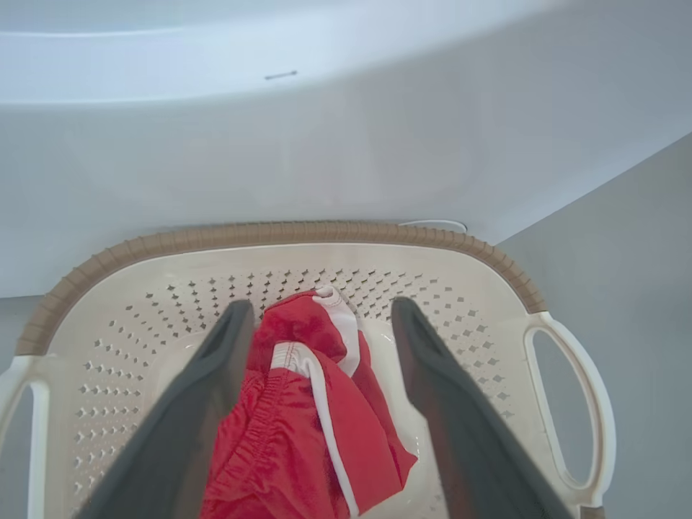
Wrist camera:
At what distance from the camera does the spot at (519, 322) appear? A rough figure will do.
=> 23 centimeters.
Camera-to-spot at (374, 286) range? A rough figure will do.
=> 30 centimeters.
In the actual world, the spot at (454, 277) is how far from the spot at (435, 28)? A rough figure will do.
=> 17 centimeters.
